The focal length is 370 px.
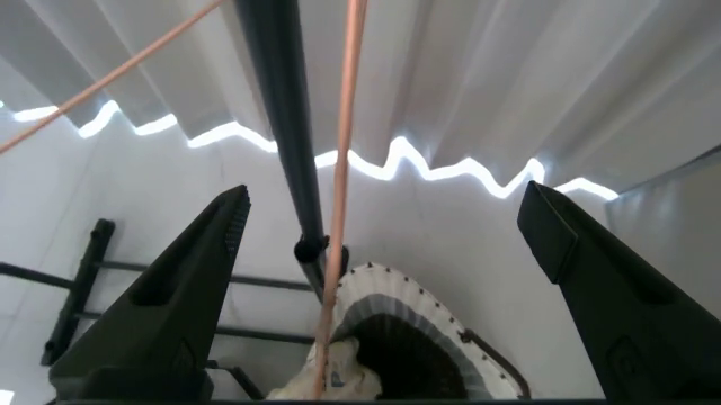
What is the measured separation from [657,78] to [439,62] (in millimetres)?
407

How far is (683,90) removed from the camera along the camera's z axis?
691mm

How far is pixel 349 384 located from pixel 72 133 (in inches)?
45.87

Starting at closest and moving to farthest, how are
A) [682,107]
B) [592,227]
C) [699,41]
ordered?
[592,227] < [699,41] < [682,107]

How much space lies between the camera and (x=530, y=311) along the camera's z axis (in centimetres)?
108.9

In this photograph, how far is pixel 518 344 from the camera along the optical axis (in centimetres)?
105.7

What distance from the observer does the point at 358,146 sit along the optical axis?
1086 mm

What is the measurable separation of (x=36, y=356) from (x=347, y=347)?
84.9cm

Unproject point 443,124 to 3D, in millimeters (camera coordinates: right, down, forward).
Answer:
(220, -200, 942)

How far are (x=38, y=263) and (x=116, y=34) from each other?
70.3 cm

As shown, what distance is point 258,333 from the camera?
100.9 centimetres

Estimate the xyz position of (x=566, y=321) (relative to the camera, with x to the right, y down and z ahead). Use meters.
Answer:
(0.625, 0.361, 1.079)

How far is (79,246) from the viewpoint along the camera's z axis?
105.6 centimetres

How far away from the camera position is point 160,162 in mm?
1153

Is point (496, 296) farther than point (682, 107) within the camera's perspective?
Yes

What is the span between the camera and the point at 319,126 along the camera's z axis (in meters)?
1.023

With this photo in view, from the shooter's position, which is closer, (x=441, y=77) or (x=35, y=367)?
(x=441, y=77)

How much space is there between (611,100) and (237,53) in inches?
31.87

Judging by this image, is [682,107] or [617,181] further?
[617,181]

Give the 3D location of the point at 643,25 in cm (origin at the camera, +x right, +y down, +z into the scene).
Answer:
(45.7, -28.1, 57.2)

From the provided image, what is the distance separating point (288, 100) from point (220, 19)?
27.52 inches

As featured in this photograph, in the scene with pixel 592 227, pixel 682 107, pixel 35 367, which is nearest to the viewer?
pixel 592 227

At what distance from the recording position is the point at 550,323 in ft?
3.549
